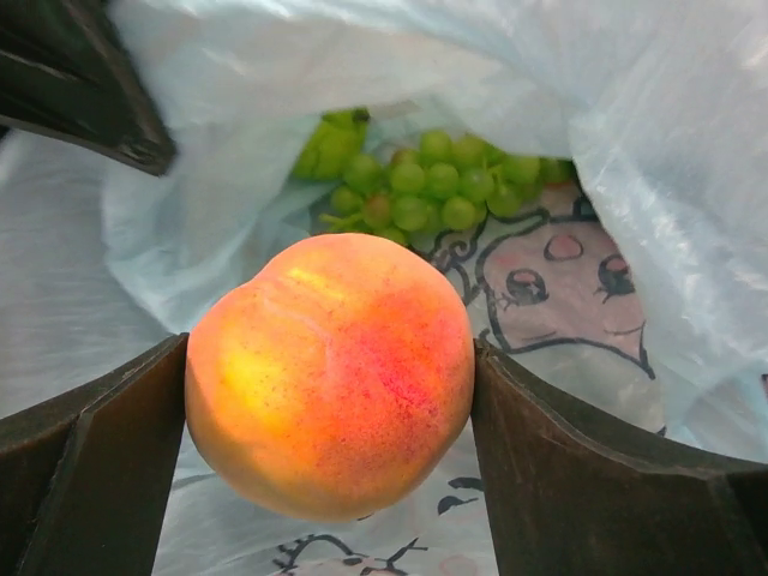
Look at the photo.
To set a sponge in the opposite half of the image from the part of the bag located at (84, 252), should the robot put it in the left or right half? right
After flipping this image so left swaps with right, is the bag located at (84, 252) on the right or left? right
